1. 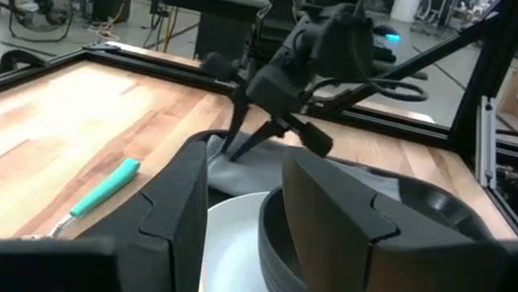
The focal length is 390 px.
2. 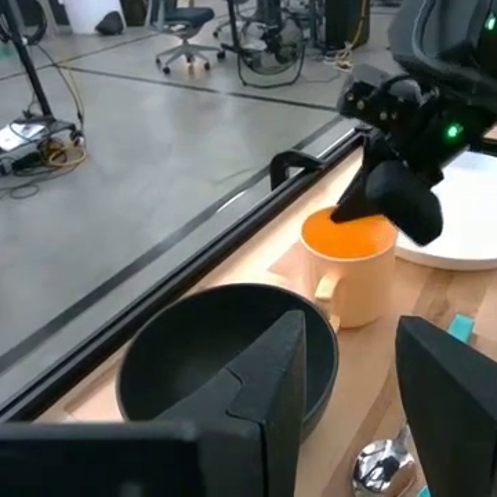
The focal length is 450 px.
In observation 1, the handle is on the left.
